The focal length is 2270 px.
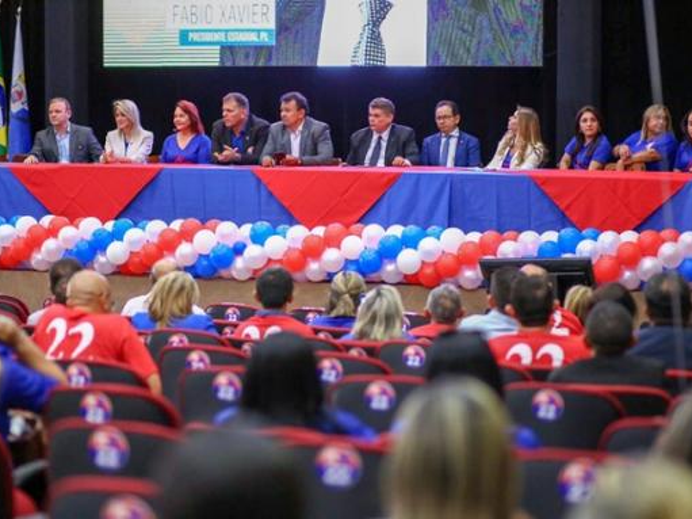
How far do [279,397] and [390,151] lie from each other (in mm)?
11679

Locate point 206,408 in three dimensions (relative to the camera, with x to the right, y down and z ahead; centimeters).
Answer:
(-43, 46, 703)

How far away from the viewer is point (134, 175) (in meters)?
16.1

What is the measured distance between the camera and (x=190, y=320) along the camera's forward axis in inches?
390

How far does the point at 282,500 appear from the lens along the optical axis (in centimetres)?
294

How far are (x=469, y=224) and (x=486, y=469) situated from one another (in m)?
12.0

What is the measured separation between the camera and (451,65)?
2095cm

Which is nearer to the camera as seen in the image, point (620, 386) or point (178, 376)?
point (620, 386)

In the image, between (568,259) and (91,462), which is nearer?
(91,462)

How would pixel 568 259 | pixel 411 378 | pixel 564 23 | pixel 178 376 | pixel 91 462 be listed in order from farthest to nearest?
pixel 564 23 > pixel 568 259 > pixel 178 376 > pixel 411 378 > pixel 91 462

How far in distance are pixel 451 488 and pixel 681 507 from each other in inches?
19.1

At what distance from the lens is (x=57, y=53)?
20808 millimetres

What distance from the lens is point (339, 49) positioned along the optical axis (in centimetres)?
2099

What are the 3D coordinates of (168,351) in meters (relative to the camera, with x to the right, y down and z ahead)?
(-0.64, 0.33, 8.13)

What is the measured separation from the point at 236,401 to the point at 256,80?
51.3 feet

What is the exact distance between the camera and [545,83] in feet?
70.0

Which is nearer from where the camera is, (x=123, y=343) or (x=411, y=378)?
(x=411, y=378)

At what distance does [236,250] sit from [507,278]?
543 cm

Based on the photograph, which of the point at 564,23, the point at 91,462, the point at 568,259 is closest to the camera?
the point at 91,462

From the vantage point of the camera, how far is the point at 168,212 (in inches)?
635

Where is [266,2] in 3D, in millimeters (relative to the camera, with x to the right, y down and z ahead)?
(-738, -2375, 20954)

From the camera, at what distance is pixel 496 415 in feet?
11.1

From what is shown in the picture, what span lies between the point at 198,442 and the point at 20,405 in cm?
355
